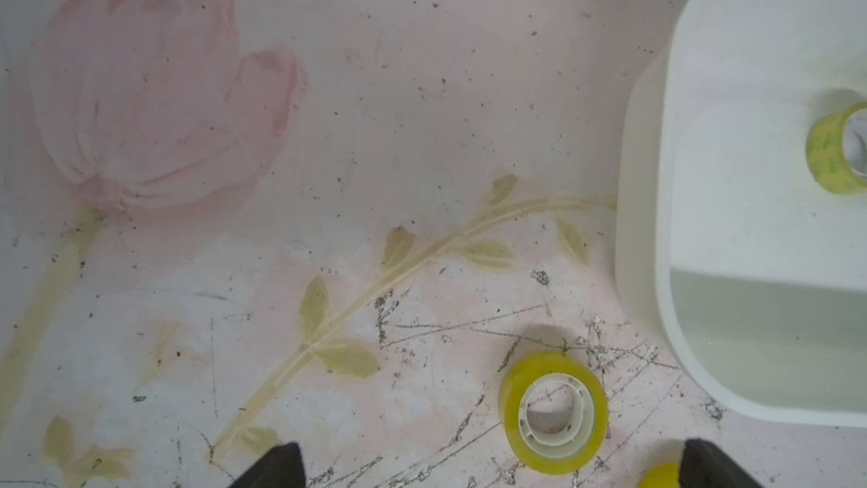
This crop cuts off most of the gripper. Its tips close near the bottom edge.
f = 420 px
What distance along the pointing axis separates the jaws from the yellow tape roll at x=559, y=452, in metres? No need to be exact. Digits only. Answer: 0.07
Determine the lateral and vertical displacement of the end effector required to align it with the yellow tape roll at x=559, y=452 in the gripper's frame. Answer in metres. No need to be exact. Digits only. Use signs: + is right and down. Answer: (0.03, 0.08)
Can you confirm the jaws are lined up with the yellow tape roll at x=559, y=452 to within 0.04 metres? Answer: no
